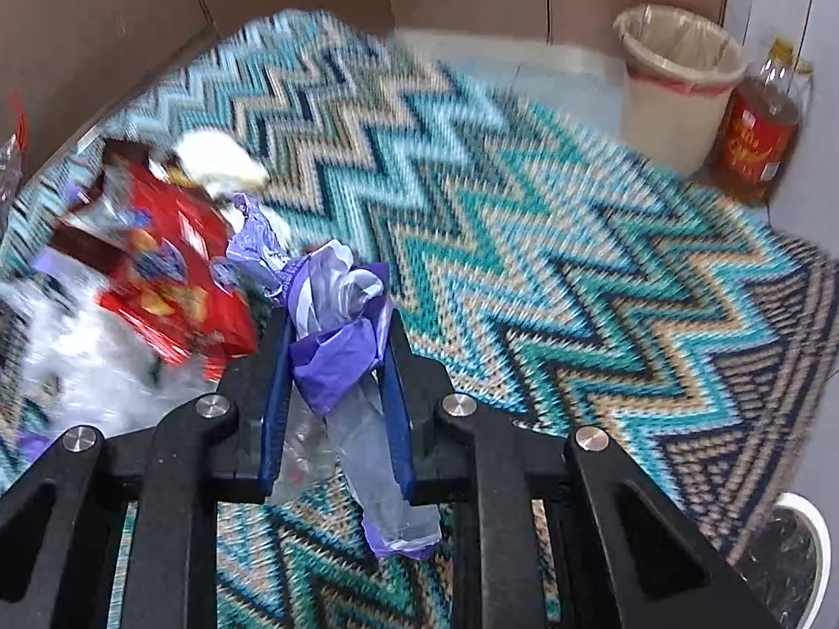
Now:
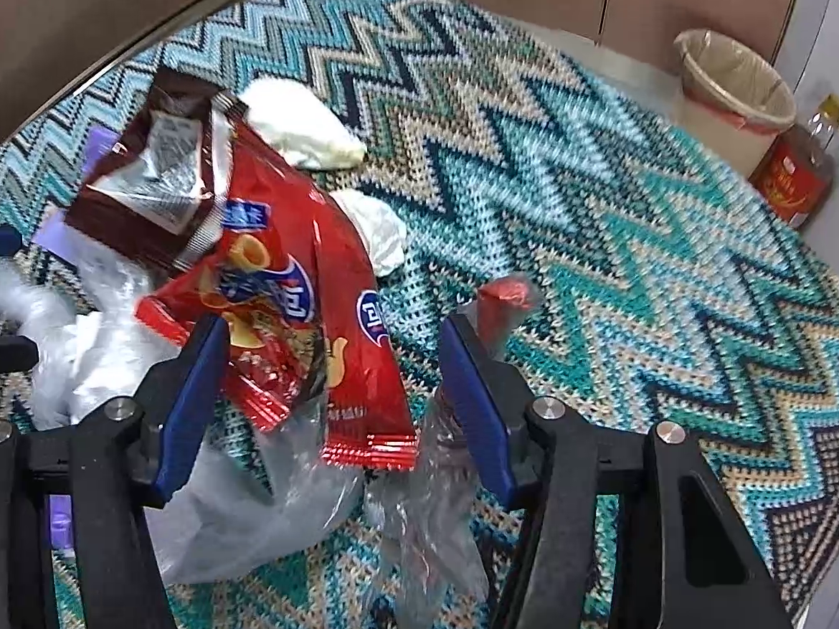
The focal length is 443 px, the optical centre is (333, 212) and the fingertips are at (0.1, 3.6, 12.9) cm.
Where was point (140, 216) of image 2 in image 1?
[100, 240]
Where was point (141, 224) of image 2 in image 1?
[101, 245]
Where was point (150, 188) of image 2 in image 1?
[109, 223]
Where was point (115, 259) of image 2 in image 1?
[88, 271]
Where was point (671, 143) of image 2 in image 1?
[529, 119]
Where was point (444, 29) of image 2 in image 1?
[337, 64]
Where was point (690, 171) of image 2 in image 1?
[547, 139]
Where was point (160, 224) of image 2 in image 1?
[112, 244]
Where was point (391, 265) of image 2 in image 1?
[275, 255]
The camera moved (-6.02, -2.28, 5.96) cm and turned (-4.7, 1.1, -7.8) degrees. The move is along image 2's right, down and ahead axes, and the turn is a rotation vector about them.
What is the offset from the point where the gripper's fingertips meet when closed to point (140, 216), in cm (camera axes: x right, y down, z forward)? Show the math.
In image 1: (100, 240)
Lens distortion: too large to triangulate
Estimated depth ≈ 14.6 cm
Right of the camera ≈ -6.8 cm
Down from the camera ≈ 0.2 cm
Offset = (right, down, depth) - fingertips = (-6.8, 0.2, 14.6) - (0.1, 3.6, 12.9) = (-6.9, -3.4, 1.7) cm
Would closing now pinch that exact spot? no
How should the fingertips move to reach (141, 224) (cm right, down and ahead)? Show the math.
In image 1: (101, 245)
Lens distortion: too large to triangulate
Estimated depth ≈ 14.6 cm
Right of the camera ≈ -6.8 cm
Down from the camera ≈ 0.5 cm
Offset = (right, down, depth) - fingertips = (-6.8, 0.5, 14.6) - (0.1, 3.6, 12.9) = (-6.9, -3.1, 1.7) cm
Would closing now pinch that exact spot? no
